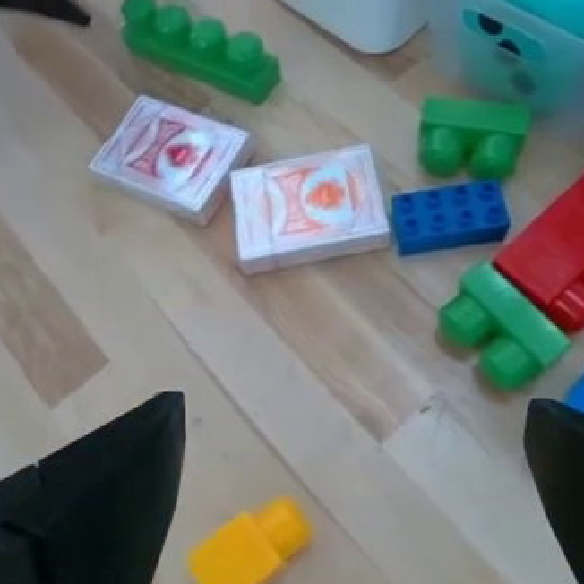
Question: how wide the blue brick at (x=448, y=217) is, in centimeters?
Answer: approximately 3.7 centimeters

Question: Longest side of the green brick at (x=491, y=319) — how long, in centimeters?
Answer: approximately 5.9 centimeters

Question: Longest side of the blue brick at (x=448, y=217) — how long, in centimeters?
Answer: approximately 6.4 centimeters

